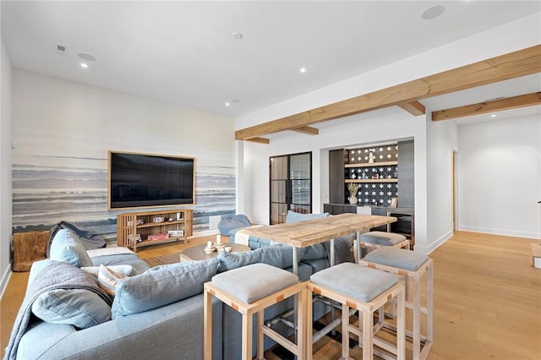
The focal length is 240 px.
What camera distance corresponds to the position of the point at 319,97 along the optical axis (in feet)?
13.7

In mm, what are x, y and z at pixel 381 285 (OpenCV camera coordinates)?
(637, 603, 1396)

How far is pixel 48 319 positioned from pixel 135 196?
3947 mm

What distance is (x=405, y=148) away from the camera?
197 inches

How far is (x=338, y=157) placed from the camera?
250 inches

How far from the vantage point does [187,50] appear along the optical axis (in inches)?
120

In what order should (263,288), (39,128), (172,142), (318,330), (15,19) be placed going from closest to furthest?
(263,288) < (318,330) < (15,19) < (39,128) < (172,142)

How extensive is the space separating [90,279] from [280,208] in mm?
6173

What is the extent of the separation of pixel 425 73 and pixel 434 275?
106 inches

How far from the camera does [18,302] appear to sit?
255 centimetres

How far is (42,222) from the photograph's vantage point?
12.6ft

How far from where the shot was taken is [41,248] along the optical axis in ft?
11.7

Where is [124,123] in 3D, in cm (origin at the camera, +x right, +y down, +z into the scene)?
(-278, -107, 464)

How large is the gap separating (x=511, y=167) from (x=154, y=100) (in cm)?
815

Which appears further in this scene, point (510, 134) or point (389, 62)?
point (510, 134)

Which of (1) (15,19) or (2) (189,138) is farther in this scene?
(2) (189,138)

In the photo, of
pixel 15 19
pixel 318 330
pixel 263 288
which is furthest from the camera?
pixel 15 19

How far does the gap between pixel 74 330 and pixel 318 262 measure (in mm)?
1783

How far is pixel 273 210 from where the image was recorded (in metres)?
7.60

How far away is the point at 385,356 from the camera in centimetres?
176

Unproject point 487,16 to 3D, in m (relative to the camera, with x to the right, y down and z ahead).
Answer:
(2.11, -1.59, 2.37)

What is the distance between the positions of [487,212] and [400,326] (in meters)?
6.39
